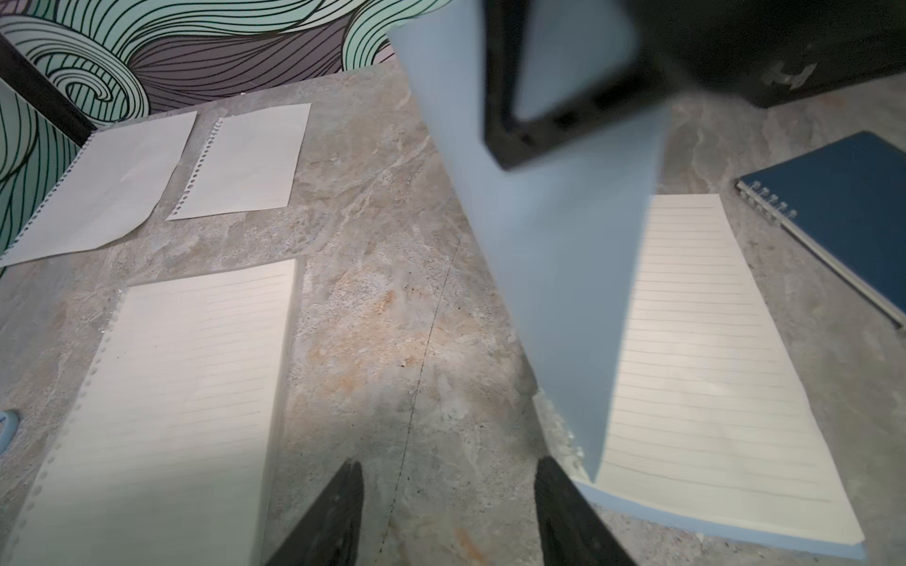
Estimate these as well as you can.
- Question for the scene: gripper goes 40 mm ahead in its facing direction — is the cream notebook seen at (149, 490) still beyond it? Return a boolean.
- true
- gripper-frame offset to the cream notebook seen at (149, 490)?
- 217 mm to the left, 139 mm down, 80 mm forward
